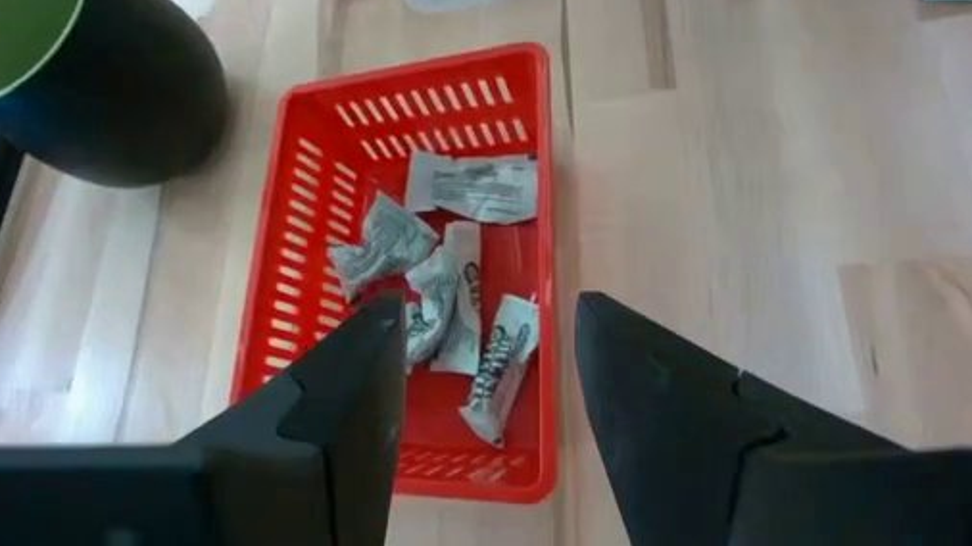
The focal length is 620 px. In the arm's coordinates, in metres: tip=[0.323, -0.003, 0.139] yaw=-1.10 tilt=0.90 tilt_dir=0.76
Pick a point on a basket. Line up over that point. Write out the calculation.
Basket: pixel (296, 243)
Spot straight below the gripper: (592, 433)
Offset right in the picture: about -0.103 m
Offset up in the picture: about 0.071 m
Picture right, in the arm's axes = (cos(yaw), sin(yaw)) = (cos(-1.10), sin(-1.10)) = (0.454, -0.891)
Picture up, in the arm's axes = (-sin(yaw), cos(yaw)) = (0.891, 0.454)
Move = offset right * picture right + offset up * picture up = -0.103 * (0.454, -0.891) + 0.071 * (0.891, 0.454) = (0.016, 0.124) m
Target = tip + move = (0.323, -0.003) + (0.016, 0.124) = (0.339, 0.121) m
Length of the move = sqrt(0.016^2 + 0.124^2) = 0.125 m
Already lined up (within 0.02 m)? 0.125 >= 0.02, so no
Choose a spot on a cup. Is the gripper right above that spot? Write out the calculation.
Cup: pixel (85, 60)
Spot straight below the gripper: (592, 433)
Offset right in the picture: about -0.179 m
Offset up in the picture: about 0.144 m
Picture right, in the arm's axes = (cos(yaw), sin(yaw)) = (cos(-1.10), sin(-1.10)) = (0.454, -0.891)
Picture up, in the arm's axes = (-sin(yaw), cos(yaw)) = (0.891, 0.454)
Move = offset right * picture right + offset up * picture up = -0.179 * (0.454, -0.891) + 0.144 * (0.891, 0.454) = (0.047, 0.225) m
Target = tip + move = (0.323, -0.003) + (0.047, 0.225) = (0.370, 0.222) m
Length of the move = sqrt(0.047^2 + 0.225^2) = 0.230 m
Lined up (within 0.02 m)? 0.230 >= 0.02, so no
